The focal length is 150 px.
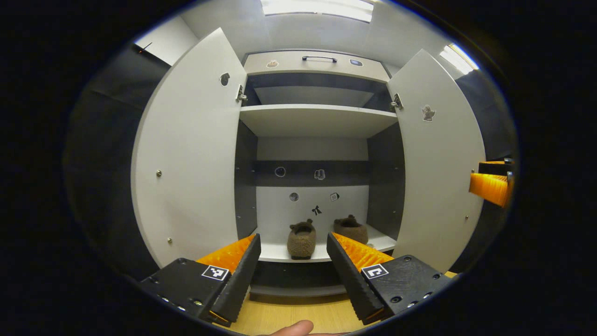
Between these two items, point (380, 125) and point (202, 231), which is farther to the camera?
point (380, 125)

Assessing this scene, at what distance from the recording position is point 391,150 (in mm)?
430

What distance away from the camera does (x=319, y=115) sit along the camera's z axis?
1.321 ft

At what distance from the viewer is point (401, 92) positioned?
0.311 meters

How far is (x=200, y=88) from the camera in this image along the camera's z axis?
0.579 feet

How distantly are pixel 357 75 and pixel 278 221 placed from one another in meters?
0.685

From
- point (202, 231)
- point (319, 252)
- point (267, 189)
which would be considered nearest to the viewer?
point (202, 231)

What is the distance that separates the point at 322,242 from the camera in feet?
1.521

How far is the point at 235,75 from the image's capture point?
0.984 ft

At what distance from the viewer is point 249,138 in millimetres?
492

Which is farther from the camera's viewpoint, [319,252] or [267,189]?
[267,189]

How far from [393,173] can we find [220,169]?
497mm

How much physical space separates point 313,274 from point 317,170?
494 millimetres

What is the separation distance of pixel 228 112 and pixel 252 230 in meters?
0.447

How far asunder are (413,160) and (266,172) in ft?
1.703

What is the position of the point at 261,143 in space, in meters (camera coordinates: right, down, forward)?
(-0.148, -0.122, 0.598)

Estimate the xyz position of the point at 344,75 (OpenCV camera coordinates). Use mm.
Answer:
(157, -357, 391)

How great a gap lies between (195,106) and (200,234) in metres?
0.240

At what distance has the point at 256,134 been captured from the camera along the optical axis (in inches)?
21.86

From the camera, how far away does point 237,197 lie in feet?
1.256

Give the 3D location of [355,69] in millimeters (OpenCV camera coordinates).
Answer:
(201, -397, 380)

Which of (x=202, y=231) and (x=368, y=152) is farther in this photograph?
(x=368, y=152)

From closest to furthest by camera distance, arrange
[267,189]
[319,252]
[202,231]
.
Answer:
[202,231] < [319,252] < [267,189]
